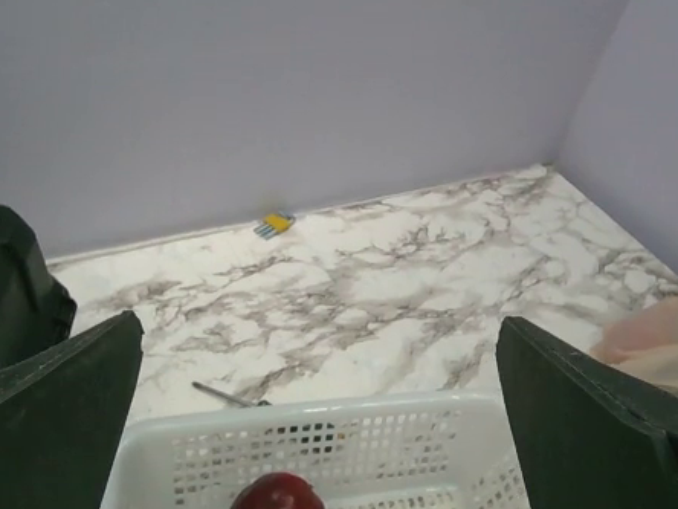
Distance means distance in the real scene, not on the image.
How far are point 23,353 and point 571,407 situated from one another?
0.45 m

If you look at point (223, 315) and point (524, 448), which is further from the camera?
point (223, 315)

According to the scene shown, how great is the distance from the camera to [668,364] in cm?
60.1

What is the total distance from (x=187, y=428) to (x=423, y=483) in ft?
0.77

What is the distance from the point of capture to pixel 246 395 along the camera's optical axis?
61.2 cm

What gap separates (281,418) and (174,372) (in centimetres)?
19.1

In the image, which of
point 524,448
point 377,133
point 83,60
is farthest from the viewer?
point 377,133

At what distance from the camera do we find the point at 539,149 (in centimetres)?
101.1

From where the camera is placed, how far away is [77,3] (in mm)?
541

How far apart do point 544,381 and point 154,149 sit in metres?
0.63

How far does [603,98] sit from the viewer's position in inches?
37.20

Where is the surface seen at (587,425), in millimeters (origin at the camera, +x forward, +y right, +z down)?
(96, 40, 28)

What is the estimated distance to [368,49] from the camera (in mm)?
719

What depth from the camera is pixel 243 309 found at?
0.70m

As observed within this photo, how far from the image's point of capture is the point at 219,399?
60.4cm

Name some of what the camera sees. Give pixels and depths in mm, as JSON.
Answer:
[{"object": "thin metal pin", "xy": [225, 396], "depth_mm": 608}]

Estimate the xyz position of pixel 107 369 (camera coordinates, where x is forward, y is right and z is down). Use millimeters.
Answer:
(130, -50, 25)

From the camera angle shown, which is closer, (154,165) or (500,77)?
(154,165)
